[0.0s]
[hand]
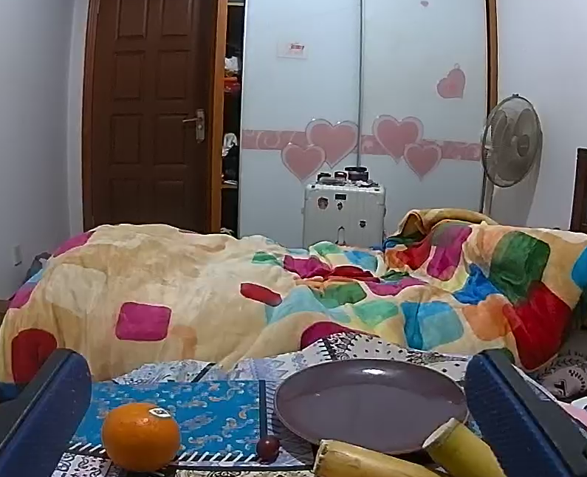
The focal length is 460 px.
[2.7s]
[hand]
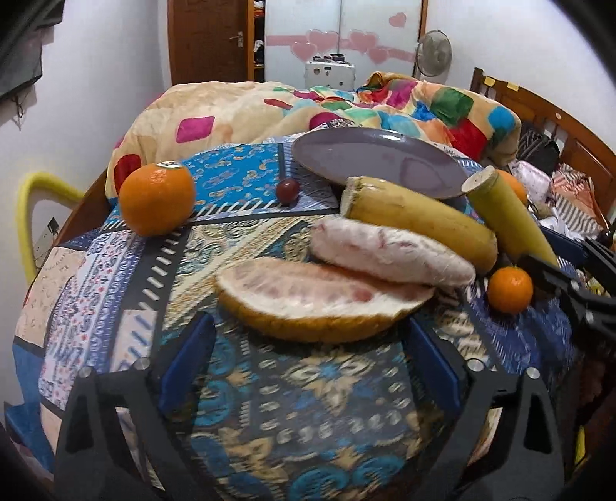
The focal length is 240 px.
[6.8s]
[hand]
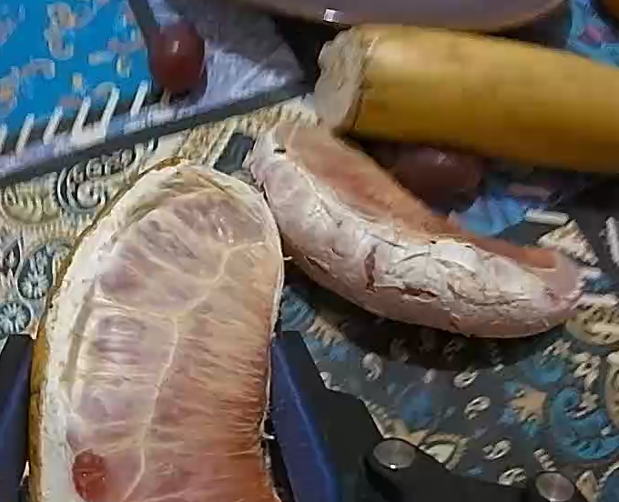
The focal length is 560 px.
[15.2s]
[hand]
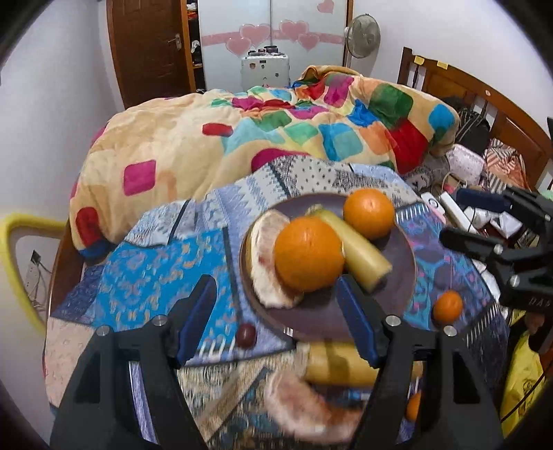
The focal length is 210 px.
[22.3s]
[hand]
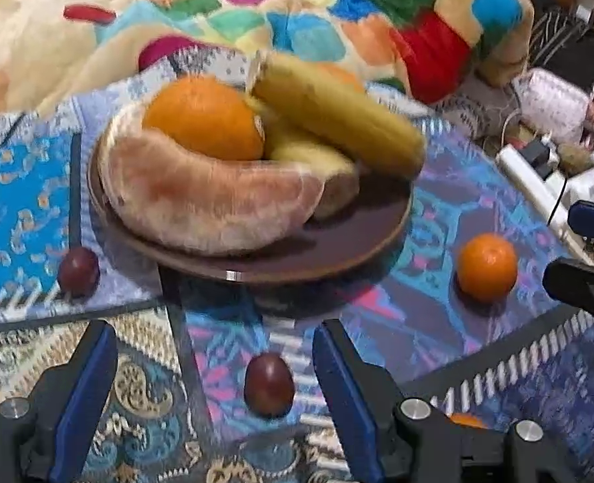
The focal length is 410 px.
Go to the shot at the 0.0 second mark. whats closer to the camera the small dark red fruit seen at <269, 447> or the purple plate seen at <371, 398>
small dark red fruit
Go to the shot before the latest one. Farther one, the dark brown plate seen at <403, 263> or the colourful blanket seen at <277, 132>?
colourful blanket
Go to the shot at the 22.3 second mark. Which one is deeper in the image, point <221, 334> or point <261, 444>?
point <221, 334>
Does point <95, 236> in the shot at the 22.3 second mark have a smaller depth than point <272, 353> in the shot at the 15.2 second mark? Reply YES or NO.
NO
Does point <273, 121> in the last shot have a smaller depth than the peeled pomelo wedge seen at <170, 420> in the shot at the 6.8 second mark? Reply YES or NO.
NO
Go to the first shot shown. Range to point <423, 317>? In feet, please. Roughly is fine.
3
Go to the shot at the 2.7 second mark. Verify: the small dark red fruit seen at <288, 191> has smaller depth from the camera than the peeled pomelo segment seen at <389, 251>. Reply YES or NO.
NO
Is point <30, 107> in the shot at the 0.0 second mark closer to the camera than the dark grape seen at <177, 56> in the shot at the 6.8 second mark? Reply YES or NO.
NO
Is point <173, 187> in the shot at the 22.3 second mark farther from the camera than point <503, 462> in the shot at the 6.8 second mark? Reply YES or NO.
YES
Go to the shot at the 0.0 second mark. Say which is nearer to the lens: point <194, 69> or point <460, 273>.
point <460, 273>
